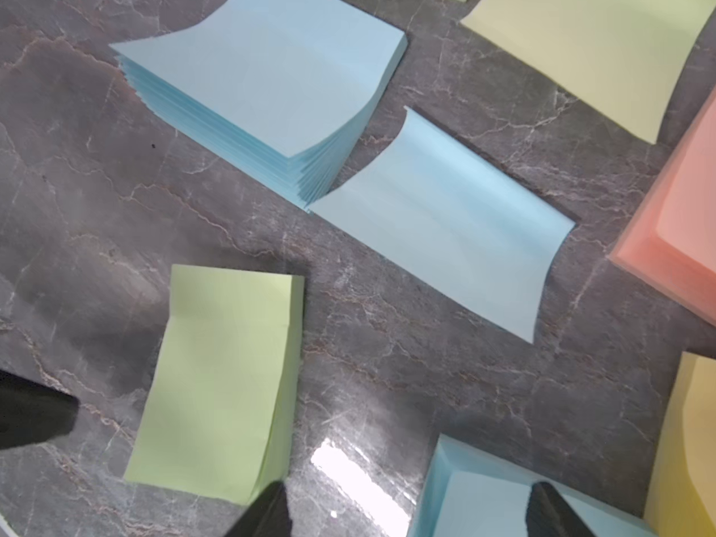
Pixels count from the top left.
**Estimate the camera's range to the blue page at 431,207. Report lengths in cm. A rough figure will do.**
The camera is 15 cm from the blue page at 431,207.

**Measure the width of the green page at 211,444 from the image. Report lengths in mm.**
Close to 57 mm.

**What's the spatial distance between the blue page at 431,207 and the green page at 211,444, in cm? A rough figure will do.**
About 12 cm apart.

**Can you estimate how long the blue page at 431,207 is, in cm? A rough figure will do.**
That's around 8 cm.

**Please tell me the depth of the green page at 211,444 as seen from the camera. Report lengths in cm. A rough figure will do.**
Its depth is about 15 cm.

